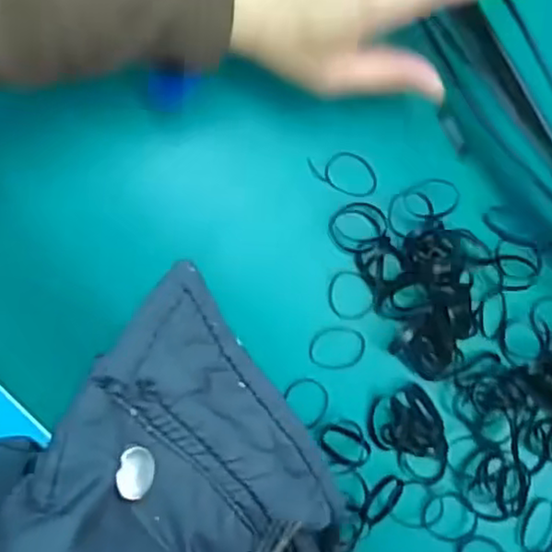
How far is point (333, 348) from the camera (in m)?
0.357
